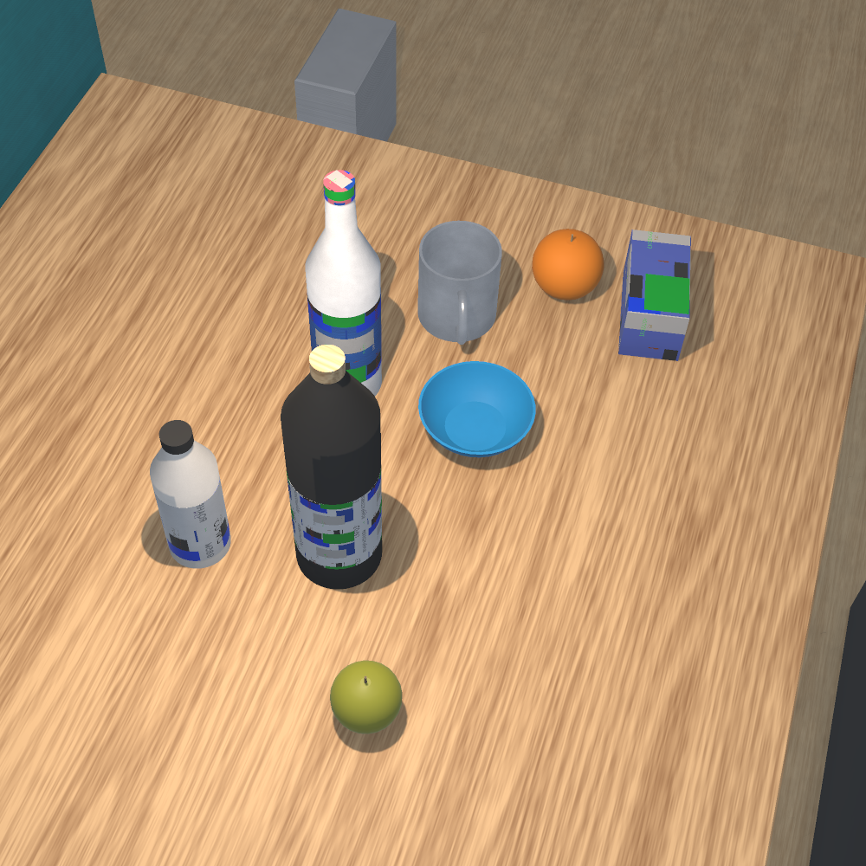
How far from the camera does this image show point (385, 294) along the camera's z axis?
1567 mm

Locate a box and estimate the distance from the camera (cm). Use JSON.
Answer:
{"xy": [655, 295], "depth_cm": 147.6}

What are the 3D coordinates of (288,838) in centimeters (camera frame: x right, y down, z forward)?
(-12.8, 36.1, 118.1)

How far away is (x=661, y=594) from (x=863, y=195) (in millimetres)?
1766

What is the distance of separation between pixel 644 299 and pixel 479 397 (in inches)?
8.40

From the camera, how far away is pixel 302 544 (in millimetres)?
1288

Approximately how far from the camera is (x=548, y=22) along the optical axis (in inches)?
123.77

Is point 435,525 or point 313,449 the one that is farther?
point 435,525

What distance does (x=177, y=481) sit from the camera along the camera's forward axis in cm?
122.8

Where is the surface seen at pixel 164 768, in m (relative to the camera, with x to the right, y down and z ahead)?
(-0.246, 0.307, 1.216)

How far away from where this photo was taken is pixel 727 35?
312.9 centimetres

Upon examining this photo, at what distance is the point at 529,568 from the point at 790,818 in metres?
0.912

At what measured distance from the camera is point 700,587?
1.343 m

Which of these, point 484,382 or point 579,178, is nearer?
point 484,382

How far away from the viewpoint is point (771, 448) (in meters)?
1.448

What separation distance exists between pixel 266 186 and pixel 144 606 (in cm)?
60.3

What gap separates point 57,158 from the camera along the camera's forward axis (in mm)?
1691

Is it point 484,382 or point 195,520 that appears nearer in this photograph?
point 195,520
